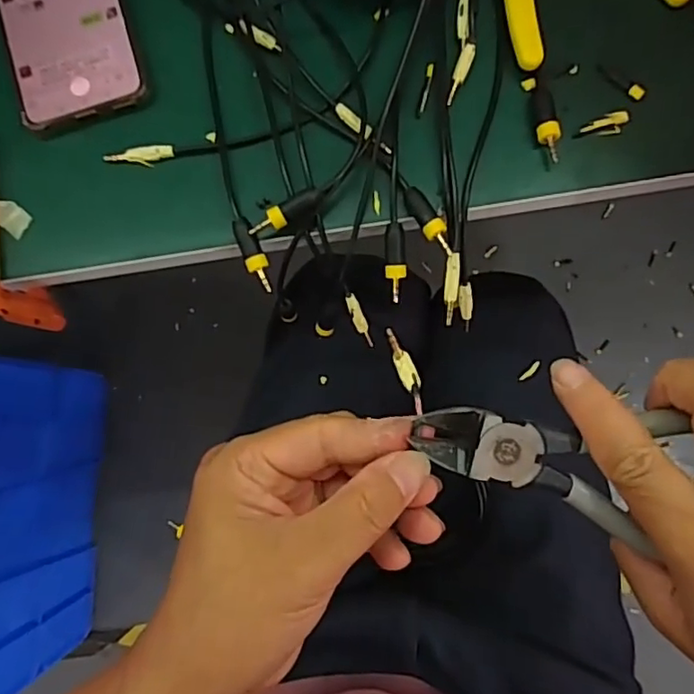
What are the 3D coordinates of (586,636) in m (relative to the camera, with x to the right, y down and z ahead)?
(0.160, 0.193, 0.407)

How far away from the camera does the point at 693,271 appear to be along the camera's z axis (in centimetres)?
106.0

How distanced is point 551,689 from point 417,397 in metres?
0.28

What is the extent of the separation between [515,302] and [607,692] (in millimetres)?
281

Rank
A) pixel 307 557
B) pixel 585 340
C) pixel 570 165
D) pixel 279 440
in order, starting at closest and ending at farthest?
pixel 307 557 → pixel 279 440 → pixel 570 165 → pixel 585 340

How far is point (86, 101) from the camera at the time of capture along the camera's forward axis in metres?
0.34

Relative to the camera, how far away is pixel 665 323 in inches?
41.24

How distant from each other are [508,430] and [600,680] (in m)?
0.28

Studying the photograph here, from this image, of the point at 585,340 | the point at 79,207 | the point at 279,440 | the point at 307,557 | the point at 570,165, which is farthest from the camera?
the point at 585,340

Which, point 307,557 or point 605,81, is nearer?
point 307,557

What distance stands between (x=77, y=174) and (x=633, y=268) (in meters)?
0.97

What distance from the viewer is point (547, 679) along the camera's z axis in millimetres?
391

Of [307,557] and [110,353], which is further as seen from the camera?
[110,353]

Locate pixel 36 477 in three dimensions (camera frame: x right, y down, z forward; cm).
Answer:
(-44.5, 18.7, 84.6)

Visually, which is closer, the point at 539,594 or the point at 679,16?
the point at 679,16

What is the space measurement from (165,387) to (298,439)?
0.94 meters

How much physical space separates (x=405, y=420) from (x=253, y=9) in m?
0.27

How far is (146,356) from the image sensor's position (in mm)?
1087

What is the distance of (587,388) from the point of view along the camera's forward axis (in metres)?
0.22

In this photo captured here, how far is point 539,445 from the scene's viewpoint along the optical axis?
0.735ft

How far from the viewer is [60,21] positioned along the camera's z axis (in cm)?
35.1

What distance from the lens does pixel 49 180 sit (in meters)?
0.36

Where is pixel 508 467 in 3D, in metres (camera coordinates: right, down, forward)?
(0.060, 0.045, 0.225)
